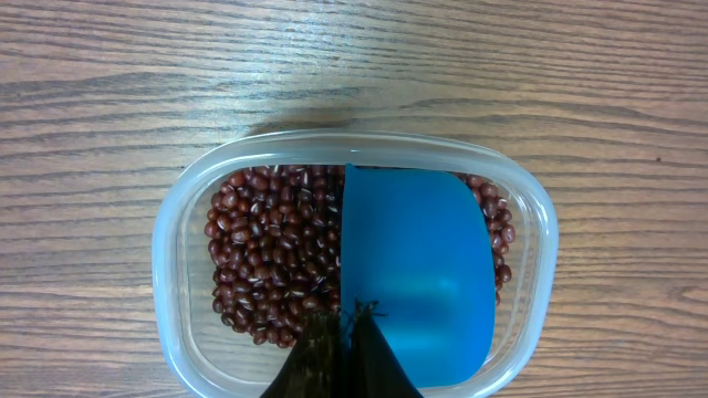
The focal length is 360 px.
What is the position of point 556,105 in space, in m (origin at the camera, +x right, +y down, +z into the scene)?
(0.119, -0.053, 0.206)

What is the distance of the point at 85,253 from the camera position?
0.198 meters

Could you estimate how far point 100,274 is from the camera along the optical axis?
20.2 cm

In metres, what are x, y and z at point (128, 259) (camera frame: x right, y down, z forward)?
(-0.126, 0.035, 0.201)

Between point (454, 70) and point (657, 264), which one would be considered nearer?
point (454, 70)

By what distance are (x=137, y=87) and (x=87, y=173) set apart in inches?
2.09

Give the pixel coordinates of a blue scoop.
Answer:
[415, 272]

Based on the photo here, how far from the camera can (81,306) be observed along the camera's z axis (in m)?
0.205

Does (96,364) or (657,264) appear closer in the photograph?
(96,364)

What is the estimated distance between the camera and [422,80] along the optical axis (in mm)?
194

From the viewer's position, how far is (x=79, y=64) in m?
0.173

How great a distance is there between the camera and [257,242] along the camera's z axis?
0.515 feet

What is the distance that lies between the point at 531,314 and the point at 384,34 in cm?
15.1

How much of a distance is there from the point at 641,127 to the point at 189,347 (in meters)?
0.272

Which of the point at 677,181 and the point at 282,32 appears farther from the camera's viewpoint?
the point at 677,181

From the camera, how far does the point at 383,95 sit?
0.636 feet

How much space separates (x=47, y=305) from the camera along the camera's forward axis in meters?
0.203

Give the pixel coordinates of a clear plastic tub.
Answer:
(172,276)

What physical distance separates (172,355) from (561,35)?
246 mm
